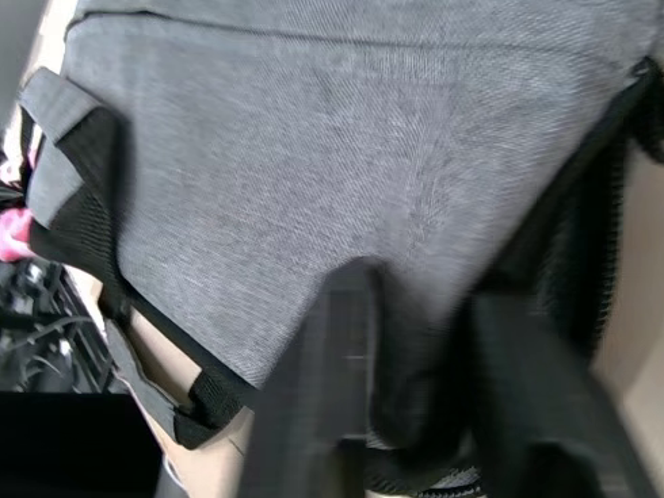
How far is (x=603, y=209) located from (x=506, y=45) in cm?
3.3

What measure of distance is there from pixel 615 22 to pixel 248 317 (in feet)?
0.29

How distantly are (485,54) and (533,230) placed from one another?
1.25 inches

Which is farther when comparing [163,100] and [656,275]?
[163,100]

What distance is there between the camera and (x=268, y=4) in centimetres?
13.2

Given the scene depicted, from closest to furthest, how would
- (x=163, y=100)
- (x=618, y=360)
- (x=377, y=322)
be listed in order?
(x=377, y=322) → (x=618, y=360) → (x=163, y=100)

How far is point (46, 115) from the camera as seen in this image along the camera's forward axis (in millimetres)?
199

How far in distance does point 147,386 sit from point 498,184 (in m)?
0.20

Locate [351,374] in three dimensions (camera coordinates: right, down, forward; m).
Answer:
(0.002, 0.016, 0.067)

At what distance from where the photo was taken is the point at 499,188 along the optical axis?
0.08 meters

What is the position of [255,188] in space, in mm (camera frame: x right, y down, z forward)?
(-18, -14, 128)

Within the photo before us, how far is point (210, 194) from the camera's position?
0.459 feet

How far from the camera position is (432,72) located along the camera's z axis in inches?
3.78

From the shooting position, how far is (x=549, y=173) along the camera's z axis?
0.266ft

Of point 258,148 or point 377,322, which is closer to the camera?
point 377,322

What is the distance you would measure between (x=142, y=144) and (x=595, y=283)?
0.463 feet

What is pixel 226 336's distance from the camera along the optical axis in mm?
124

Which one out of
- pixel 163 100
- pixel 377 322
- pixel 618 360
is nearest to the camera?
pixel 377 322

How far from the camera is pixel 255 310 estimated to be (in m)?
0.12

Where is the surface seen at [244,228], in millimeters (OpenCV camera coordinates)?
(-21, -5, 127)

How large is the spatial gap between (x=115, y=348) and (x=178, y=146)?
0.483 ft

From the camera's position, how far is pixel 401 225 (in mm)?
97
